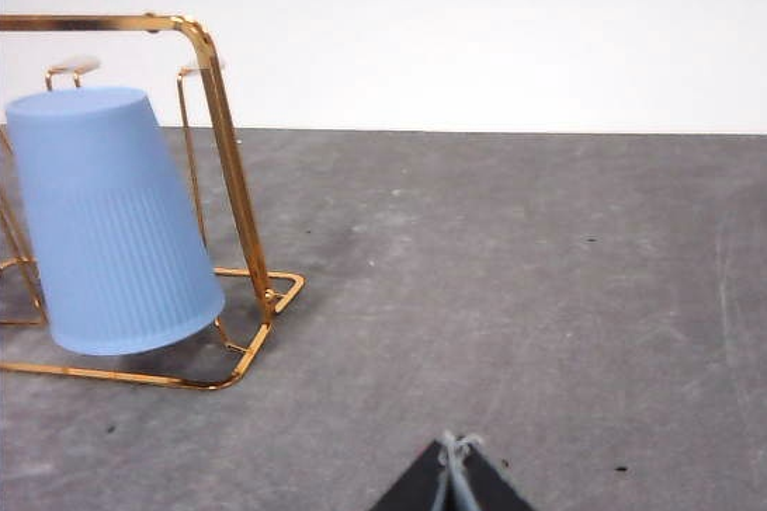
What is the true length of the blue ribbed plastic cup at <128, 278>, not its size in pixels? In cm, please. approx. 11.8 centimeters
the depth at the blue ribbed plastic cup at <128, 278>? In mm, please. approx. 286 millimeters
